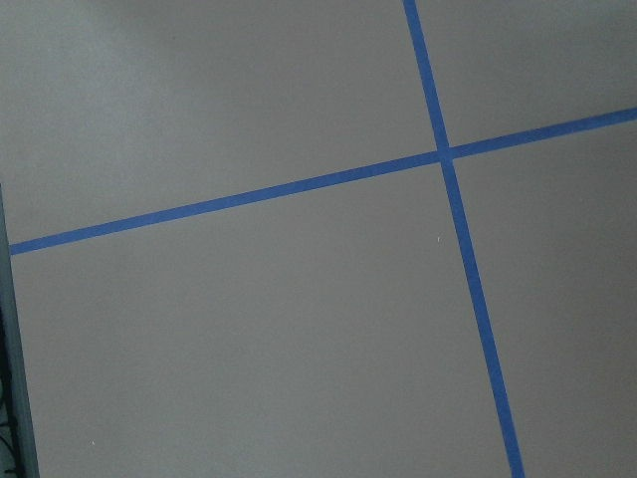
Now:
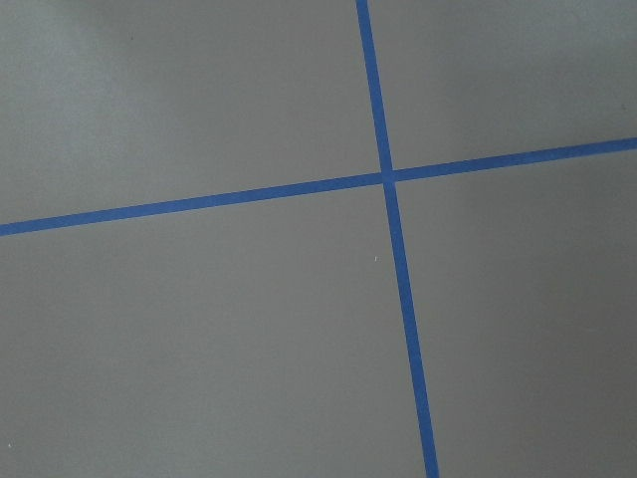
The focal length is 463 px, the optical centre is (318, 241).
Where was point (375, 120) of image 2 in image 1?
[427, 98]
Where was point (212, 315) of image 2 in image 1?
[277, 306]
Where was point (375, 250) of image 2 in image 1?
[437, 230]
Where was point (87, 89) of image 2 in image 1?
[135, 92]
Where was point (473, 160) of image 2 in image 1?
[533, 130]
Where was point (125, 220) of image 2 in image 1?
[184, 219]
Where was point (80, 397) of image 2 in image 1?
[156, 395]
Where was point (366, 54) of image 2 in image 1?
[412, 30]
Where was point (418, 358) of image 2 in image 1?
[489, 336]
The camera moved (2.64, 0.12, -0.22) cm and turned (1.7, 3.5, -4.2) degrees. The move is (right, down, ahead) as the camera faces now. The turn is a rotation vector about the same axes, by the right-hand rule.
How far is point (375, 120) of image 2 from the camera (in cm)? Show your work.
Match in image 1: (427, 98)
Lens distortion: small
With the camera's turn undone = (427, 98) rotated by (-1.7, -3.5, 4.2) degrees = (406, 122)
Parallax in x = 406 - 375 = 31 px
Pixels from centre = 406 - 318 = 88 px
Depth = (focal length * move right - pixels from centre * move ahead) / parallax = (463 * 2.64 - 88 * (-0.22)) / 31 = (1222.32 - (-19.36)) / 31 = 1241.68 / 31 = 40.1 cm
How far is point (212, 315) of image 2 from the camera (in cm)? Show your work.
Match in image 1: (277, 306)
Lens distortion: small
With the camera's turn undone = (277, 306) rotated by (-1.7, -3.5, 4.2) degrees = (243, 316)
Parallax in x = 243 - 212 = 31 px
Pixels from centre = 243 - 318 = -75 px
Depth = (focal length * move right - pixels from centre * move ahead) / parallax = (463 * 2.64 - (-75) * (-0.22)) / 31 = (1222.32 - 16.5) / 31 = 1205.82 / 31 = 38.9 cm
